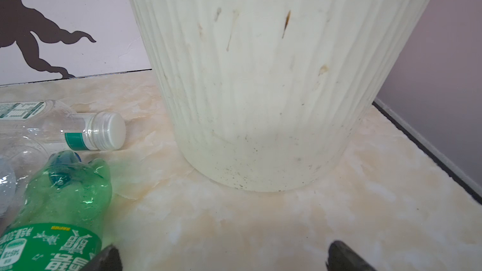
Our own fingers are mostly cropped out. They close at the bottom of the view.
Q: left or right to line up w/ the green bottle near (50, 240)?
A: Confirmed: left.
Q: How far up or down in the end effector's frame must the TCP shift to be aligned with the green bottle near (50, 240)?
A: Go 3.1 cm down.
